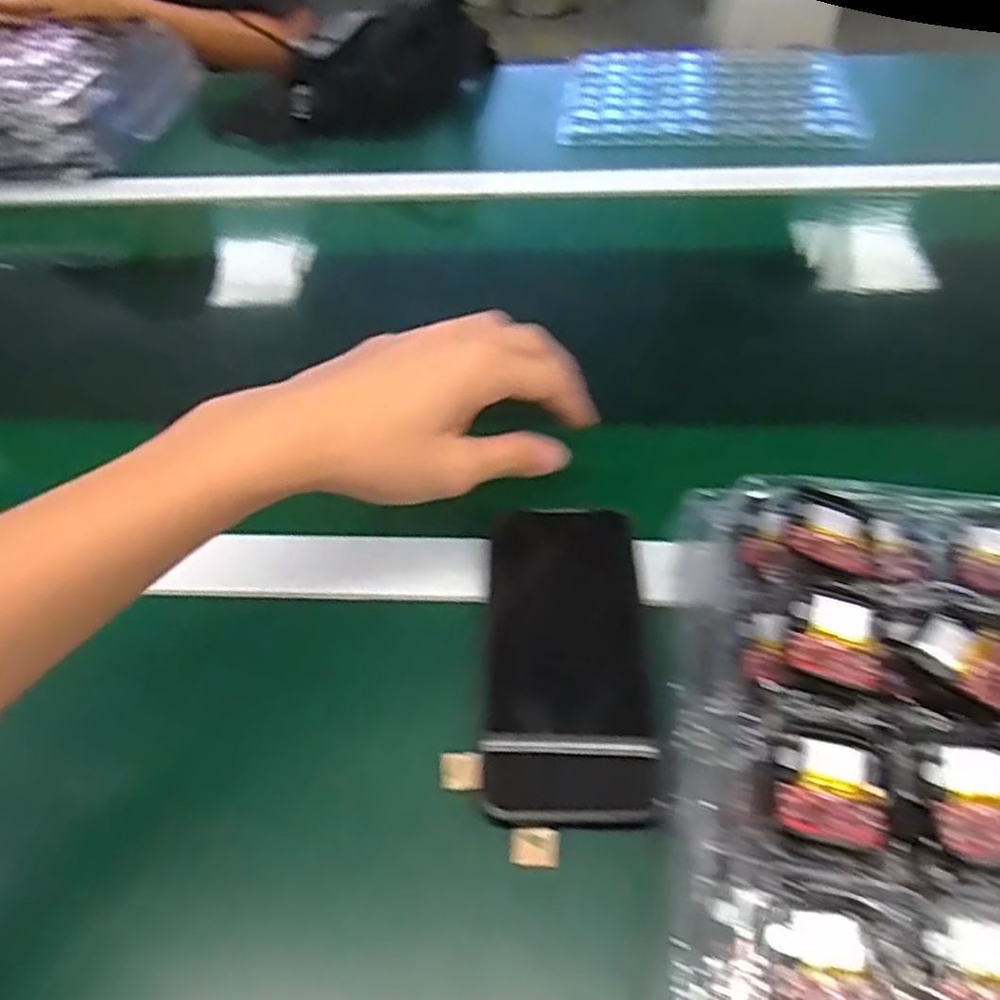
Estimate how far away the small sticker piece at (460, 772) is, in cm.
33.4
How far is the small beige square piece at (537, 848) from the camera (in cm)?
31.3
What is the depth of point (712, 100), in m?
0.827
